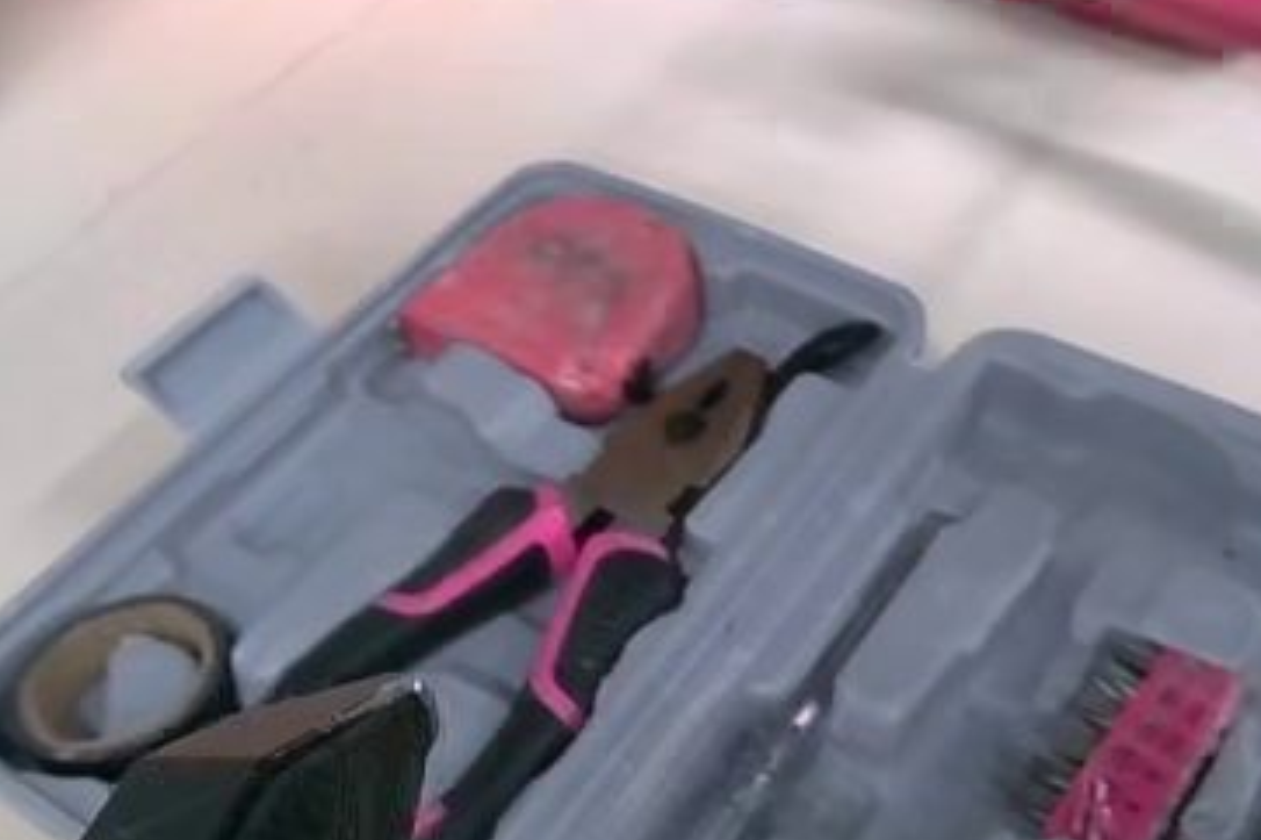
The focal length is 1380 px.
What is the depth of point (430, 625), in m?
0.28
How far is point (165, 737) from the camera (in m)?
0.26
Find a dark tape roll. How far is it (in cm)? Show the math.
Location: (47, 737)
Edge pixels: (2, 751), (226, 623)
Size in pixels = √((226 − 2)² + (751 − 623)²) = 258 px
Actual size ≈ 4.8 cm
Distance = focal length × actual size ÷ size in pixels = 1380 × 4.8 ÷ 258 = 25.7 cm
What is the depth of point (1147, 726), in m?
0.25
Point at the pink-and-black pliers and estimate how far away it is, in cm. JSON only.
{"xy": [593, 531], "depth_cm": 29.2}
